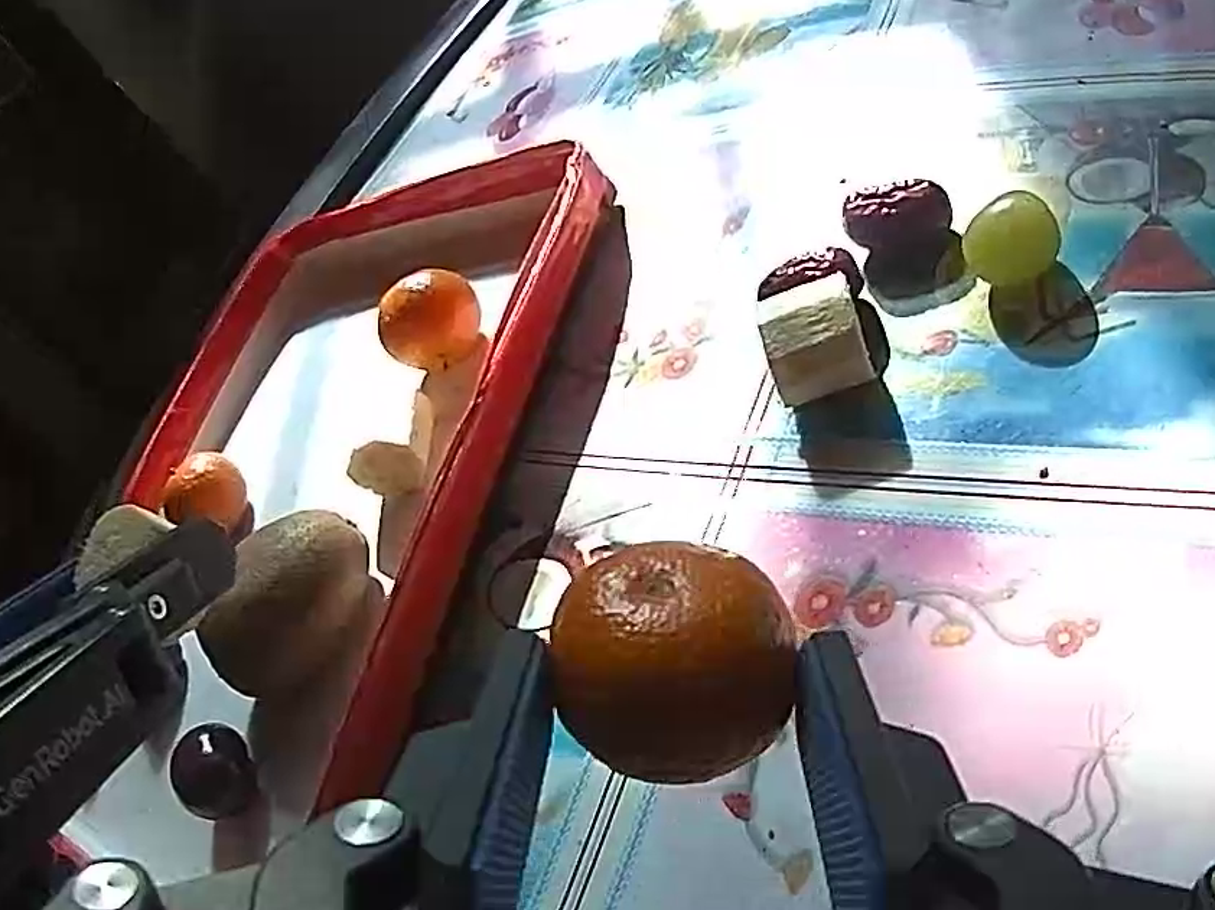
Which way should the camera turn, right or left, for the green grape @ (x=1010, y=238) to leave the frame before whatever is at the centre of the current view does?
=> left
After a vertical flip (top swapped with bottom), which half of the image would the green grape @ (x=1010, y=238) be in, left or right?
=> right
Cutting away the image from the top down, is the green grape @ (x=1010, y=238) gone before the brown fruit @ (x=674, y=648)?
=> yes
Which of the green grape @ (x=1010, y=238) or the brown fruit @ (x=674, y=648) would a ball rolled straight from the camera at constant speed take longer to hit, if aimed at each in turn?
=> the green grape
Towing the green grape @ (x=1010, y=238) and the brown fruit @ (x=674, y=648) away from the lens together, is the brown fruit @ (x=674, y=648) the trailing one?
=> yes
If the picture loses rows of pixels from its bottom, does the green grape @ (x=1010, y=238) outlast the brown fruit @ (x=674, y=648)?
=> yes
